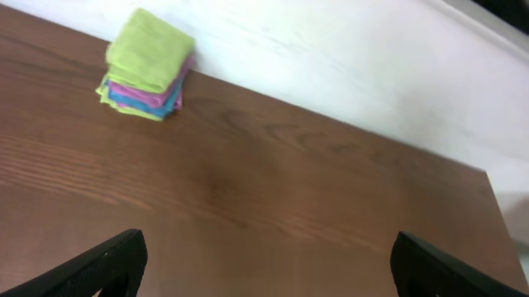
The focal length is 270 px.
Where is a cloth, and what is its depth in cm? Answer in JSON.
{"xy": [147, 53], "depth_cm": 46.3}
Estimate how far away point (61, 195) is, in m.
0.439
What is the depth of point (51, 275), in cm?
6.1
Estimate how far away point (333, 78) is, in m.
0.681
